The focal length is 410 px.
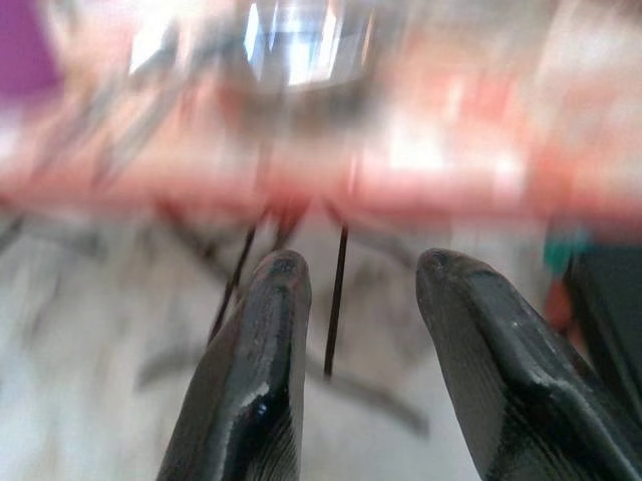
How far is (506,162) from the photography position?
0.243 meters

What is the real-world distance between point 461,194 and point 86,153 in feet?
0.753

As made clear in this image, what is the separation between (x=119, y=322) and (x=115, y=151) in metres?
0.797

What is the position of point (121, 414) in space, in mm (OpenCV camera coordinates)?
(-407, 364, 827)

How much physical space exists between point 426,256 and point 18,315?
1146 millimetres

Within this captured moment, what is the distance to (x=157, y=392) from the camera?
0.839 meters

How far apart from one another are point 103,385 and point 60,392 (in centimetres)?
9.0

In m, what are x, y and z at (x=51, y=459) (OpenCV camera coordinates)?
(-0.534, 0.443, 0.805)

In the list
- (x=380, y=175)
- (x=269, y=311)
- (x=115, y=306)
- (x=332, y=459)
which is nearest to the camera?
(x=269, y=311)

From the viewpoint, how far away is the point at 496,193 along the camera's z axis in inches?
9.58

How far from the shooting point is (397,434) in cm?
81.1

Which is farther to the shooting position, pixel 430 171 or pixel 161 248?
pixel 161 248

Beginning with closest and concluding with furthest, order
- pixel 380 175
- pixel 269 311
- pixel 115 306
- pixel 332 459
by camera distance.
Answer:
pixel 269 311 < pixel 380 175 < pixel 332 459 < pixel 115 306

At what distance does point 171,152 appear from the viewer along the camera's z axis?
0.799 feet

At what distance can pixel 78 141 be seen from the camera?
247mm

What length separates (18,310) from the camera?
0.963 meters

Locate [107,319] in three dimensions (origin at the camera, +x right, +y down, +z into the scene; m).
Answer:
(-0.490, 0.189, 0.930)

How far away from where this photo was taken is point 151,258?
1.021 metres

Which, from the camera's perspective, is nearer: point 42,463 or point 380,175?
point 380,175

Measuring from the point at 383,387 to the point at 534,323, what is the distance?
2.776ft

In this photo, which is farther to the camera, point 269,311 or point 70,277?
point 70,277

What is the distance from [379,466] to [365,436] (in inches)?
2.33

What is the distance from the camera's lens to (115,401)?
2.741 ft
